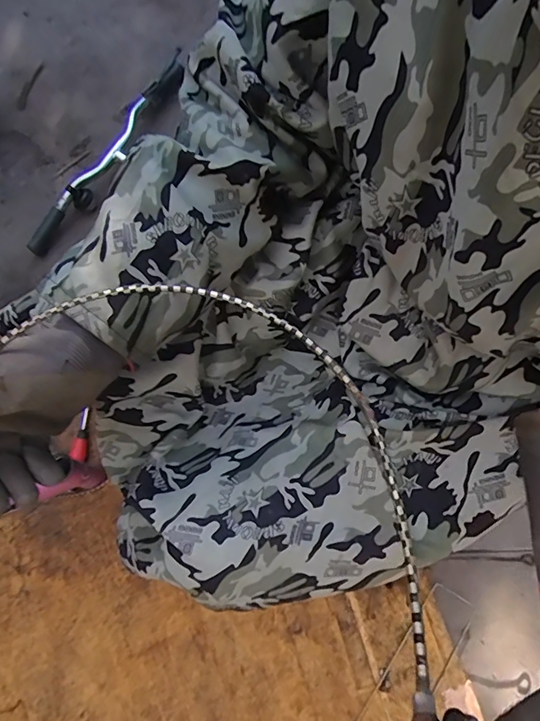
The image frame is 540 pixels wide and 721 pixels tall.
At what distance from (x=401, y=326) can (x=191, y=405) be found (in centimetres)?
20.9

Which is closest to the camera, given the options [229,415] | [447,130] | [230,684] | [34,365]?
[447,130]

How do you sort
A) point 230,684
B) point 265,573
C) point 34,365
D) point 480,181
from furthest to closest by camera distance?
1. point 230,684
2. point 265,573
3. point 34,365
4. point 480,181

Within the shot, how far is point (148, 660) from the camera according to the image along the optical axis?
763mm

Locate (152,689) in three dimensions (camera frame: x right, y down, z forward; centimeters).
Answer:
(-19.9, 55.8, 75.4)

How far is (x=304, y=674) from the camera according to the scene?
0.761 metres

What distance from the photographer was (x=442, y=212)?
0.930 ft

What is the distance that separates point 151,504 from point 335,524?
0.517ft

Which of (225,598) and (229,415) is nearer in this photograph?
(225,598)

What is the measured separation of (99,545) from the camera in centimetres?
80.2

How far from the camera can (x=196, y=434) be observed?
44.2 centimetres

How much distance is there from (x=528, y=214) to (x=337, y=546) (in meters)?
0.279

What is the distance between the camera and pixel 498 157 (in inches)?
7.94

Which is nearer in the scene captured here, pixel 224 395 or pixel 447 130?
pixel 447 130

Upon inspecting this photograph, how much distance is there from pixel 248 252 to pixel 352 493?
0.725 feet

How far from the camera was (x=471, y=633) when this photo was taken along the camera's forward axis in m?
0.787

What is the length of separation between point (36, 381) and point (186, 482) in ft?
0.553

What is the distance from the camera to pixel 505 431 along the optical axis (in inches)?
14.90

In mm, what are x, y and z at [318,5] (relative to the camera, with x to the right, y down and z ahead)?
(31, -224, 281)

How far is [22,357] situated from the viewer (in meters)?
0.281

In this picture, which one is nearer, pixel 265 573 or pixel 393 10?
pixel 393 10

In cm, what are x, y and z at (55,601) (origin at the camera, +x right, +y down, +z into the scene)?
(-37.5, 42.2, 77.9)

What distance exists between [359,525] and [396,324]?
0.175m
